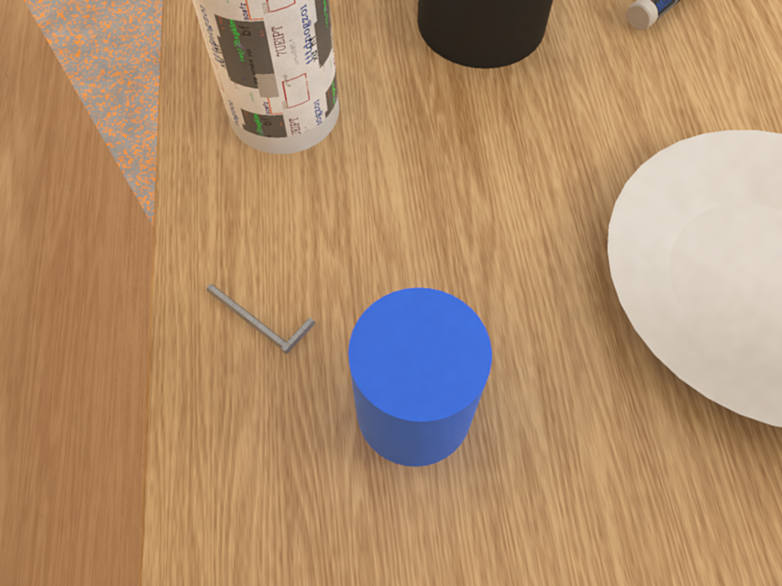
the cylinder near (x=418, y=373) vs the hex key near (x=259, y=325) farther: the hex key
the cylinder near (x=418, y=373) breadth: 5 cm
